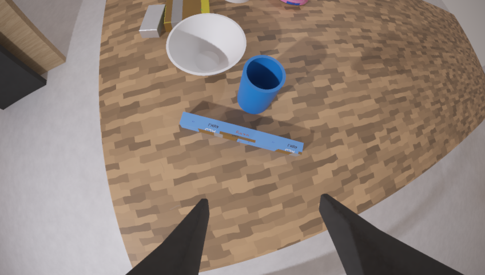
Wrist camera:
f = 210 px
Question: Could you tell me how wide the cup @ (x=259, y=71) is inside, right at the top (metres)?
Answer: 0.043

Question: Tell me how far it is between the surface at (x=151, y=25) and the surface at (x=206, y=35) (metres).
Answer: 0.102

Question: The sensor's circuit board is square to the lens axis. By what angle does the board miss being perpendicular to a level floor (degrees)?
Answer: 76

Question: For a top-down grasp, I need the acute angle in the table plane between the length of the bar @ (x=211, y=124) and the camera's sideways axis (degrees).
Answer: 13

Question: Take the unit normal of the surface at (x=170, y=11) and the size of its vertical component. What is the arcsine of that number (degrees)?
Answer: 90

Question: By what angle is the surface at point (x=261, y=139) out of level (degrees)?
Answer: 0

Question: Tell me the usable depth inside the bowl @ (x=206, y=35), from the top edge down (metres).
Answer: 0.052

